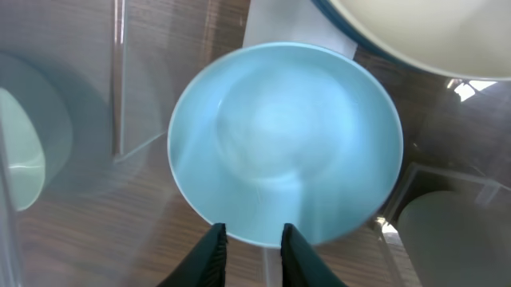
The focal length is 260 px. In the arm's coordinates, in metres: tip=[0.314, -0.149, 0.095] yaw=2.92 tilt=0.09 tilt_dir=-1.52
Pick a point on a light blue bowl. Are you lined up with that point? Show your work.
Light blue bowl: pixel (286, 134)
Where the gripper would land: (258, 142)
Error right in the image ≈ 0.020 m
Error up in the image ≈ 0.006 m
Image right, in the arm's axes = (cos(yaw), sin(yaw)) = (cos(2.92), sin(2.92)) = (-0.976, 0.220)
Image up, in the arm's axes = (-sin(yaw), cos(yaw)) = (-0.220, -0.976)
Move = error right × image right + error up × image up = 0.020 × (-0.976, 0.220) + 0.006 × (-0.220, -0.976) = (-0.021, -0.001) m
New position = tip + move = (0.314, -0.149) + (-0.021, -0.001) = (0.293, -0.150) m
Distance to move = √((-0.021)² + (-0.001)²) = 0.021 m
Lined up (within 0.02 m)? 0.021 ≥ 0.02, so no
